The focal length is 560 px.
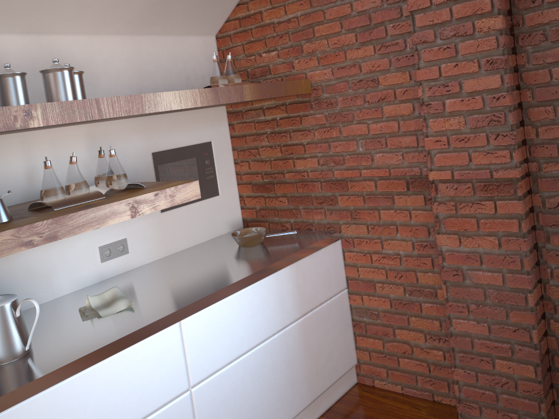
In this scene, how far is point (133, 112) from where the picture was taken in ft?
6.80

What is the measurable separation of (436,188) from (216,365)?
1227 mm

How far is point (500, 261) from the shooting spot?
2437 mm

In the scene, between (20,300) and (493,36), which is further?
(20,300)

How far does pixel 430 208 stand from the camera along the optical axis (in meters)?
2.74

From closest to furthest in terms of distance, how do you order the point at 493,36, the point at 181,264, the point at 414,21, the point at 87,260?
the point at 493,36, the point at 414,21, the point at 87,260, the point at 181,264

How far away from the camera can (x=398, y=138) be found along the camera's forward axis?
8.96ft

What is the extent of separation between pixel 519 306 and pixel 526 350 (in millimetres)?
184

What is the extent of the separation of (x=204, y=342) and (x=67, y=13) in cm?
158

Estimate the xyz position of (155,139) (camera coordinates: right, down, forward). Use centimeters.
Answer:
(-67, -38, 297)

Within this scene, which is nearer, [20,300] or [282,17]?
[20,300]

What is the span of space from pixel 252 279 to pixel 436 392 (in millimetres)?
1182

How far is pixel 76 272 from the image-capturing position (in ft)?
8.65

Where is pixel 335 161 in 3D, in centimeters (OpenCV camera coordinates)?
(30, -26, 299)

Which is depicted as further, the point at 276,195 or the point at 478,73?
the point at 276,195

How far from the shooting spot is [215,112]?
332 centimetres

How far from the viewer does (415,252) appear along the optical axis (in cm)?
284

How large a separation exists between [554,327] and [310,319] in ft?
3.58

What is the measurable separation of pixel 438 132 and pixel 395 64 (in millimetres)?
423

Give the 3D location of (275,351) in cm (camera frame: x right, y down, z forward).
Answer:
(-2, 65, 266)

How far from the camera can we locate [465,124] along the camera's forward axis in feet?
7.82

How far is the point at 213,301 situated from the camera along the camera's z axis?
234 centimetres

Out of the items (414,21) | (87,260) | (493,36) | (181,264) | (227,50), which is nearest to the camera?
(493,36)
